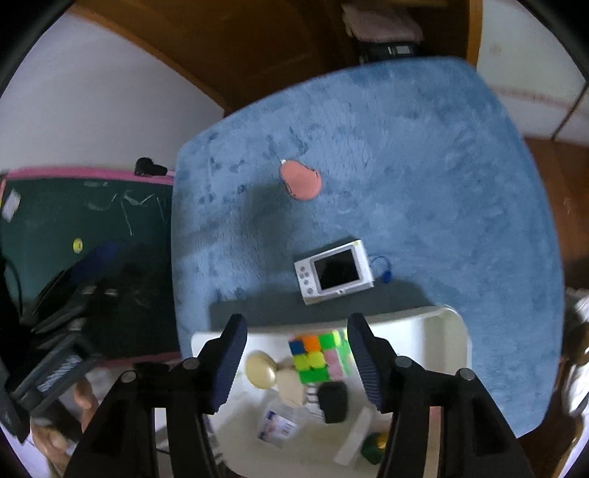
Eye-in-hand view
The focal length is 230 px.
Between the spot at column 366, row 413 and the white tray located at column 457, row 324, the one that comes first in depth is the white tray located at column 457, row 324.
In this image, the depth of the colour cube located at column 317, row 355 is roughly 9 inches.
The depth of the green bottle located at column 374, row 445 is 8 inches.
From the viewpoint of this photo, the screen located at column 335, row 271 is 10 inches away.
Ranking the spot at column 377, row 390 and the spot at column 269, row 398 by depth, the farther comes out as the spot at column 269, row 398.
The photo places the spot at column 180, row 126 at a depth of 35 inches.
